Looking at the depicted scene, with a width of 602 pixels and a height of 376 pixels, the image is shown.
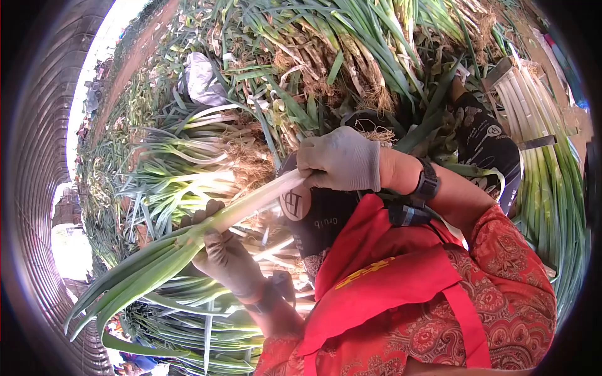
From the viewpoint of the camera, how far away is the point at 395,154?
22.9 cm

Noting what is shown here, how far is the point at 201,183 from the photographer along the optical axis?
2.320 ft

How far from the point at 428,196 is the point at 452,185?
0.150 ft

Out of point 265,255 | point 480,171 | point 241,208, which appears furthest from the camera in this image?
point 265,255

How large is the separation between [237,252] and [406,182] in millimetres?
259

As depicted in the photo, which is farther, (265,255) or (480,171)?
(265,255)

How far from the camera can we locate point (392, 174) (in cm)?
22.4

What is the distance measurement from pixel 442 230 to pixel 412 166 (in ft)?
0.755

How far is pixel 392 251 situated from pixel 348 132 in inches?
9.94

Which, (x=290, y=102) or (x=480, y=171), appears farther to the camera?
(x=290, y=102)

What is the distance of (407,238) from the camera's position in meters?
0.342

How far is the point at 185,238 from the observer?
211 millimetres

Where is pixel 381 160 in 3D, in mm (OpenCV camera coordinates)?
(96, -32, 230)

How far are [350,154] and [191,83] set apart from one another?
1.057 metres

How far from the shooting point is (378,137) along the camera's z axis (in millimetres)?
364

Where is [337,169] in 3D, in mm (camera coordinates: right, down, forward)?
(39, -19, 234)

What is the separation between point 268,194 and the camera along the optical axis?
10.80 inches

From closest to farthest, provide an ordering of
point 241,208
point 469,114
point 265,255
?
point 241,208 → point 469,114 → point 265,255

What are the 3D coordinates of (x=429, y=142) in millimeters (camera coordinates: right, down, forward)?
(374, -129, 486)

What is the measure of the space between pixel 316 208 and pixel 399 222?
14.7 cm

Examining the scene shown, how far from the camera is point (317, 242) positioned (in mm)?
349

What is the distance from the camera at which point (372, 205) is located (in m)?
0.364
